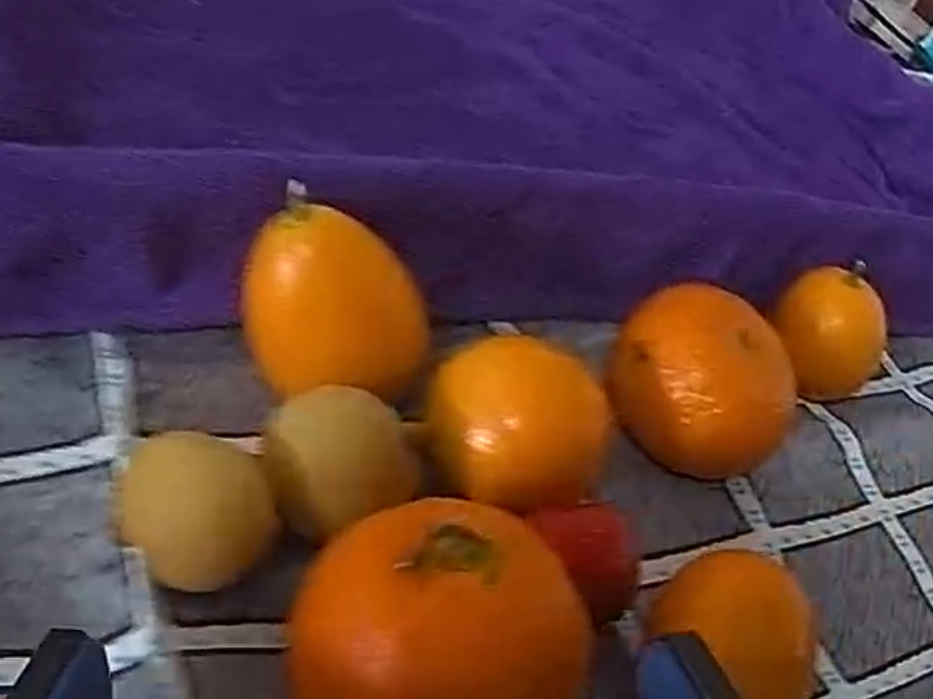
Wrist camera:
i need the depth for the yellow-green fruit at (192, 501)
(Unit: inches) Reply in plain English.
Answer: Somewhere near 5.2 inches.
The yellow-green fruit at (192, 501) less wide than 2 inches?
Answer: Yes
